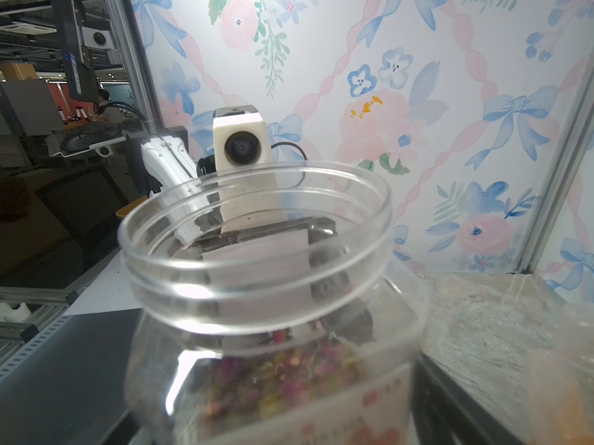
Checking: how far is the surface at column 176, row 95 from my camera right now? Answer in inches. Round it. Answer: Estimated at 26 inches.
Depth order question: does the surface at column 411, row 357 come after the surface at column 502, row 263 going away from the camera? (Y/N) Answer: N
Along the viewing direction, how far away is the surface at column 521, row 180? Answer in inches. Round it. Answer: Maybe 25 inches.
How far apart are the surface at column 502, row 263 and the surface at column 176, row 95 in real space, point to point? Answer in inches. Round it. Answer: It comes to 39 inches.
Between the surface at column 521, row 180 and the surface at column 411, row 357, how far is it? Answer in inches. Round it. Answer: Just about 30 inches.
